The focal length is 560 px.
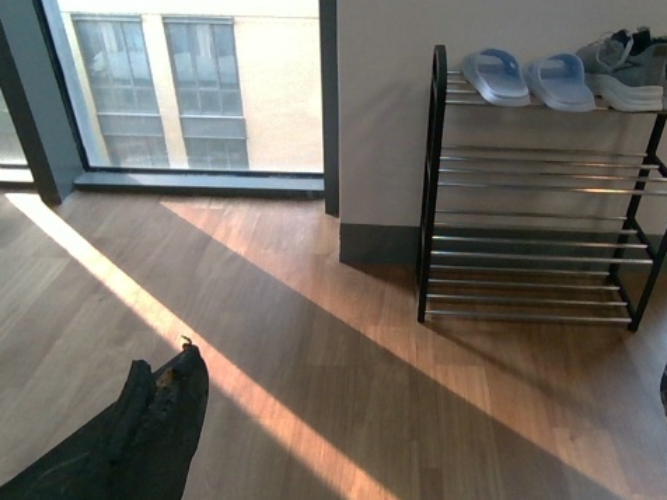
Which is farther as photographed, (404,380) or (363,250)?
(363,250)

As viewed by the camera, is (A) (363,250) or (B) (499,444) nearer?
(B) (499,444)

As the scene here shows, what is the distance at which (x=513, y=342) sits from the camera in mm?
1096

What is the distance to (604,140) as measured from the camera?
45.97 inches

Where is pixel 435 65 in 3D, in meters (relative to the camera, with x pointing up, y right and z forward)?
(0.332, 0.182, 0.988)

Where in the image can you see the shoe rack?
(548,205)

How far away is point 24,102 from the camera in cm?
156.8

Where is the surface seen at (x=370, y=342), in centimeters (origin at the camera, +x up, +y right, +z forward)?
(-18.5, 7.6, 112.2)

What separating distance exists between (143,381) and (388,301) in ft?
3.774

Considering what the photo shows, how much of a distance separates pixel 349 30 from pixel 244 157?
75.2cm

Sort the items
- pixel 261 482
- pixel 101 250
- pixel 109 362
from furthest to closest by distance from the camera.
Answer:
1. pixel 101 250
2. pixel 109 362
3. pixel 261 482

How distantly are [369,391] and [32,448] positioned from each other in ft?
1.875

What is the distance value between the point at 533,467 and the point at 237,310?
2.225 ft

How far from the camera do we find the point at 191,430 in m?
0.094

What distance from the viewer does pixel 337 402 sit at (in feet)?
3.271

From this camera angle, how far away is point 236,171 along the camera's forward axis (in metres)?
1.773

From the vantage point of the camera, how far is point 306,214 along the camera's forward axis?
5.169 ft

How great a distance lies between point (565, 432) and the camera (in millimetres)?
912
